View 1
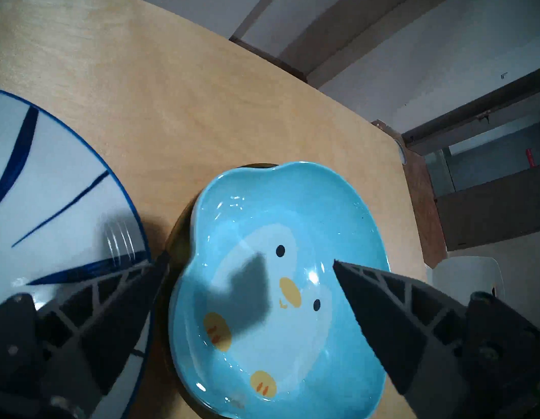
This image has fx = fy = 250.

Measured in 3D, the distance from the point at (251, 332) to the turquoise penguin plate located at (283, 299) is 4.1 cm.
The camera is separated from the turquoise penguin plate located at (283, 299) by 22.1 cm.
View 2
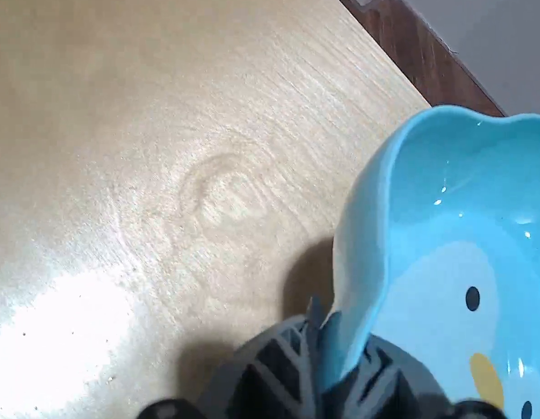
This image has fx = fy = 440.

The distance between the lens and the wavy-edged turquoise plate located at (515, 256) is 20.4 cm.
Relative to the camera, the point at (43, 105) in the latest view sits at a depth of 25.4 cm.
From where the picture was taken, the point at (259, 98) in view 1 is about 27.0 cm away.
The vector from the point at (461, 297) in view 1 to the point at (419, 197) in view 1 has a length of 207.7 cm.
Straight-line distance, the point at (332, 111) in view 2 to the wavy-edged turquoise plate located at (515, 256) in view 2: 16.4 cm.
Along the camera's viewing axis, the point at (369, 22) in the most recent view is 144.9 cm out.
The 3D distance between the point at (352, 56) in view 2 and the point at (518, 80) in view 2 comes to 138.2 cm.
